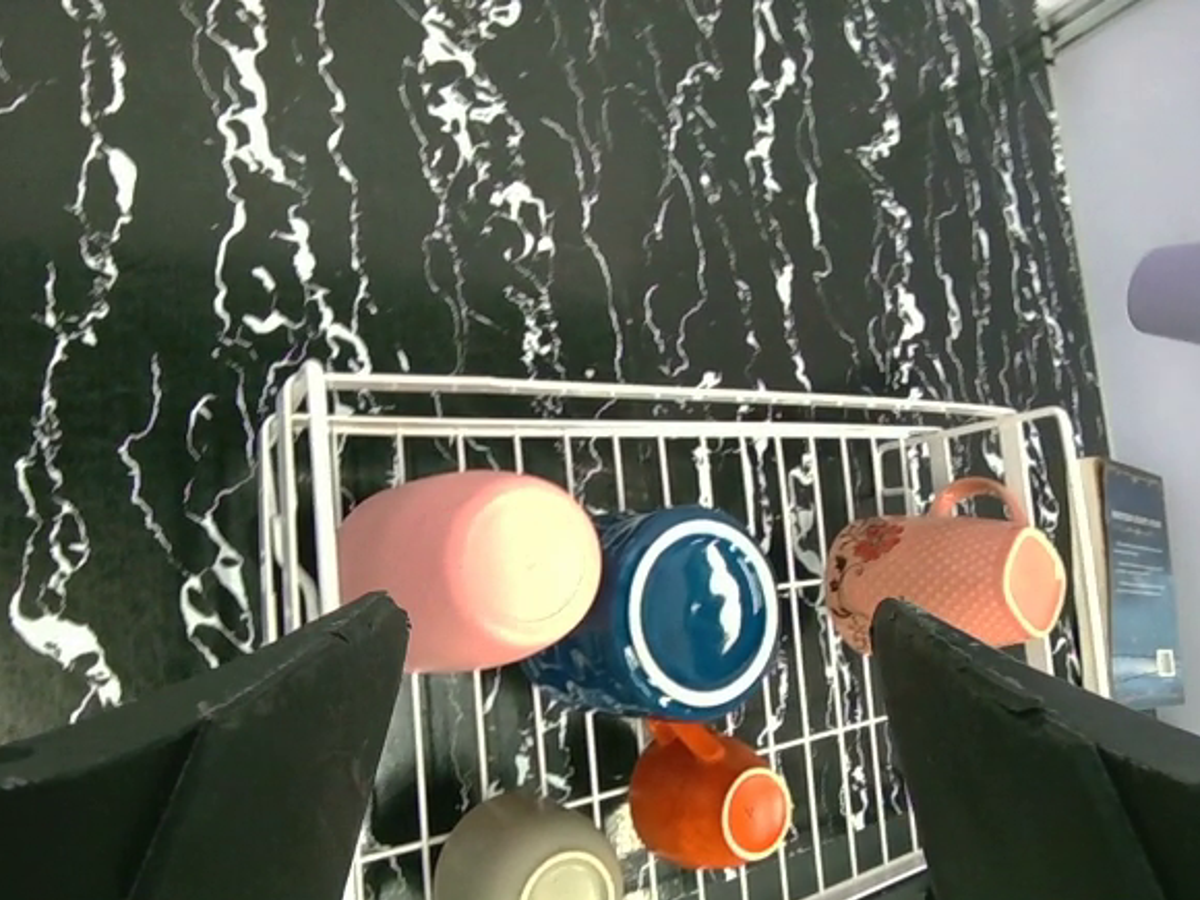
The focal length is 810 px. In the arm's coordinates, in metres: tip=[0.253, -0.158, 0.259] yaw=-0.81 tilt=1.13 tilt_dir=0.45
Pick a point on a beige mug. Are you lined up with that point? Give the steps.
Beige mug: pixel (528, 878)
Going straight down, the gripper lands at: (449, 619)
Offset right in the picture ≈ 0.050 m
Offset up in the picture ≈ -0.089 m
Picture right, in the arm's axes = (cos(yaw), sin(yaw)) = (cos(-0.81), sin(-0.81)) = (0.689, -0.724)
Picture up, in the arm's axes = (-sin(yaw), cos(yaw)) = (0.724, 0.689)
Move = offset right × picture right + offset up × picture up = 0.050 × (0.689, -0.724) + (-0.089) × (0.724, 0.689) = (-0.030, -0.098) m
New position = tip + move = (0.253, -0.158) + (-0.030, -0.098) = (0.223, -0.256) m
Distance to move = √((-0.030)² + (-0.098)²) = 0.102 m
Lined up (within 0.02 m)? 0.102 ≥ 0.02, so no
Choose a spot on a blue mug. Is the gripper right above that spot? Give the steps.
Blue mug: pixel (675, 642)
Going straight down, the gripper lands at: (449, 619)
Offset right in the picture ≈ 0.091 m
Offset up in the picture ≈ -0.006 m
Picture right, in the arm's axes = (cos(yaw), sin(yaw)) = (cos(-0.81), sin(-0.81)) = (0.689, -0.724)
Picture up, in the arm's axes = (-sin(yaw), cos(yaw)) = (0.724, 0.689)
Move = offset right × picture right + offset up × picture up = 0.091 × (0.689, -0.724) + (-0.006) × (0.724, 0.689) = (0.058, -0.070) m
New position = tip + move = (0.253, -0.158) + (0.058, -0.070) = (0.311, -0.228) m
Distance to move = √(0.058² + (-0.070)²) = 0.091 m
Lined up (within 0.02 m)? 0.091 ≥ 0.02, so no
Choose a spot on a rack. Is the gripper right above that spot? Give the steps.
Rack: pixel (795, 464)
Going straight down, the gripper lands at: (449, 619)
Offset right in the picture ≈ 0.272 m
Offset up in the picture ≈ 0.109 m
Picture right, in the arm's axes = (cos(yaw), sin(yaw)) = (cos(-0.81), sin(-0.81)) = (0.689, -0.724)
Picture up, in the arm's axes = (-sin(yaw), cos(yaw)) = (0.724, 0.689)
Move = offset right × picture right + offset up × picture up = 0.272 × (0.689, -0.724) + 0.109 × (0.724, 0.689) = (0.266, -0.122) m
New position = tip + move = (0.253, -0.158) + (0.266, -0.122) = (0.519, -0.280) m
Distance to move = √(0.266² + (-0.122)²) = 0.293 m
Lined up (within 0.02 m)? 0.293 ≥ 0.02, so no
